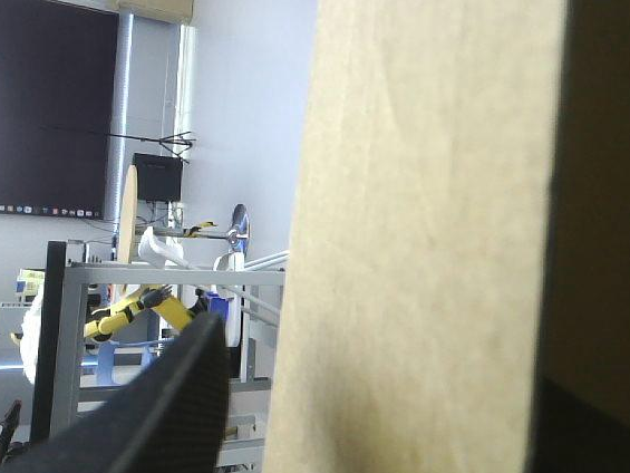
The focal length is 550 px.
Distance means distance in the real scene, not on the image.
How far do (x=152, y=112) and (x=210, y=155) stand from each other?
1.195m

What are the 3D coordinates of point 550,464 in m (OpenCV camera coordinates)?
(0.027, 0.026, 0.065)

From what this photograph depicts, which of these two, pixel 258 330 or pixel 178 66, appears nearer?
pixel 258 330

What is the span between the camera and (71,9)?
16.515 ft

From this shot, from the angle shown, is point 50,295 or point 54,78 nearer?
point 50,295

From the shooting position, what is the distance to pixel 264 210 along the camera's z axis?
10.801 ft

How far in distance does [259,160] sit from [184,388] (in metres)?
3.383

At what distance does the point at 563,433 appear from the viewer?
0.233ft

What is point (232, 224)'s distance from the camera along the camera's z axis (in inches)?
148.45

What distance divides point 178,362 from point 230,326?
230.9cm

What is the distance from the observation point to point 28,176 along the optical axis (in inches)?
196.18

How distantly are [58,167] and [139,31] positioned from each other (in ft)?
4.924

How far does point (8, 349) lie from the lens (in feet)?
16.438

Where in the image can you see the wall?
(415, 243)

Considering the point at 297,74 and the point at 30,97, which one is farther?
the point at 30,97

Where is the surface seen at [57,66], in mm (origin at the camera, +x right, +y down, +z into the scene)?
(-2346, -1555, 5015)

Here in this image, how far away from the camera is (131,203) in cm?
326.2

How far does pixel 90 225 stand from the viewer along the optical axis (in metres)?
5.172
